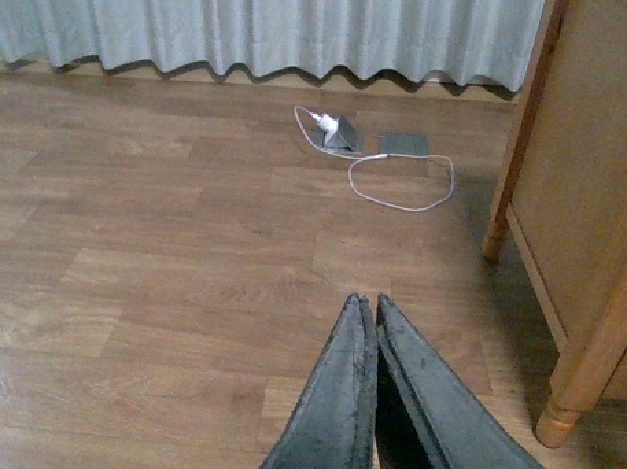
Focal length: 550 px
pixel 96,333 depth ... 0.83 m
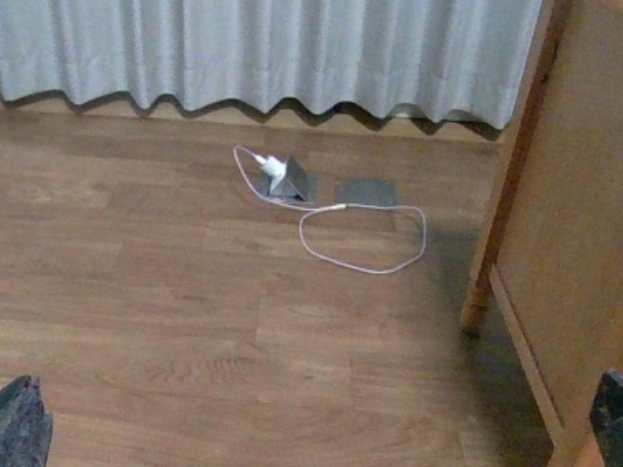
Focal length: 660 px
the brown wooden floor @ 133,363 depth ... 0.90 m
